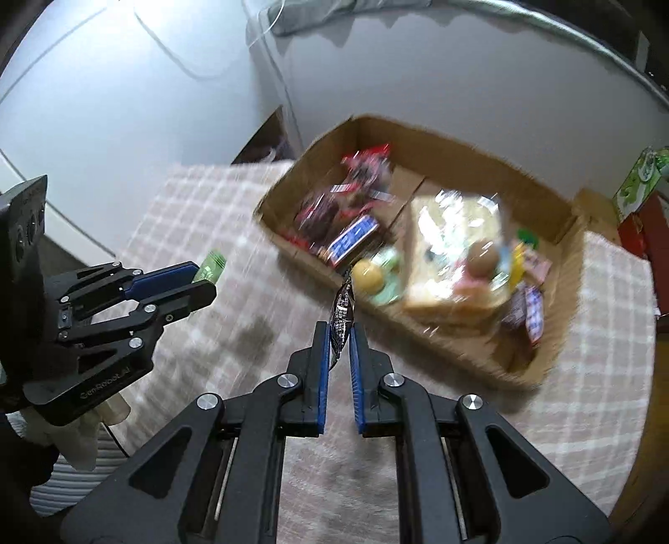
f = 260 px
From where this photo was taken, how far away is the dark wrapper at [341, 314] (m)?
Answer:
0.121
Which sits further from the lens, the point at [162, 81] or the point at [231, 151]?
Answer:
point at [231, 151]
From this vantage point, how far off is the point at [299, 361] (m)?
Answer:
0.093
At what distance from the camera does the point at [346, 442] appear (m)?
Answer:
0.167
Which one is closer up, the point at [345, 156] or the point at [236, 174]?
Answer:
point at [345, 156]
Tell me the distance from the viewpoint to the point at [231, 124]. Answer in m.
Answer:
0.528
